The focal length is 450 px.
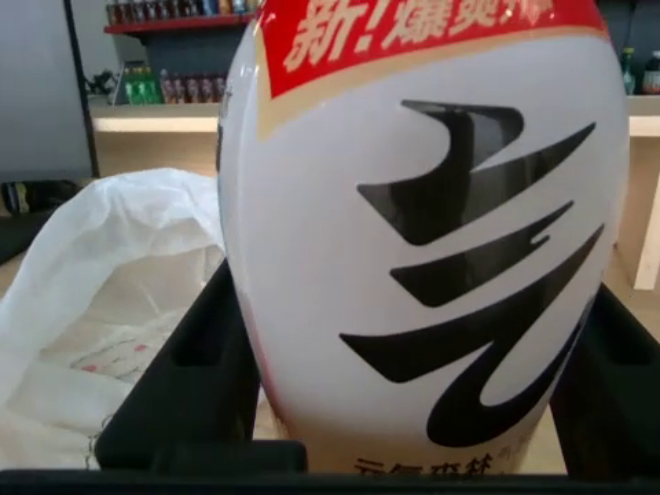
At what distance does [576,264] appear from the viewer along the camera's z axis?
0.07 m

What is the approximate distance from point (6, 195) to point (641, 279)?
0.95m

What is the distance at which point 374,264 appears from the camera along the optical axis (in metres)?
0.06

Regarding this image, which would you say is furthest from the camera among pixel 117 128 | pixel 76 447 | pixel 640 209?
pixel 117 128

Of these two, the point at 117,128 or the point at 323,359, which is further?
the point at 117,128

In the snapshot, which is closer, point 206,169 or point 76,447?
point 76,447

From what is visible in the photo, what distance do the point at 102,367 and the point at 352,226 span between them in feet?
1.43

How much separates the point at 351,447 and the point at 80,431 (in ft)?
1.13

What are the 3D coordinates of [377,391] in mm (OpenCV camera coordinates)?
(8, 23, 72)

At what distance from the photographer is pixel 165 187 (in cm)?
49.6

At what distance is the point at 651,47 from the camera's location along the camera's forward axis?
1.51 meters

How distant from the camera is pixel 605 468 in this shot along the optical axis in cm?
7.0

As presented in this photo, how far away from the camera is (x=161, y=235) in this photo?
0.54 m

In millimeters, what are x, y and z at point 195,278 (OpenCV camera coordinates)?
(-155, 36, 539)

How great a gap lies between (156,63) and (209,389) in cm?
222.7

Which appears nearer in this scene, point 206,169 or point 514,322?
point 514,322

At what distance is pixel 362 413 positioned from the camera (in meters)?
0.07

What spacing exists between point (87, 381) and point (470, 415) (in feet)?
1.36

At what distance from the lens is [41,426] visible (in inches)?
13.92

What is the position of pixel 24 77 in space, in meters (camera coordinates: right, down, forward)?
(-0.415, -0.232, 0.642)

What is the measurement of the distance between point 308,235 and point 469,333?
28 millimetres

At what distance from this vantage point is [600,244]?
6.8cm

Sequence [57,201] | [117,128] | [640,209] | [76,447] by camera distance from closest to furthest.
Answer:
[76,447], [640,209], [117,128], [57,201]
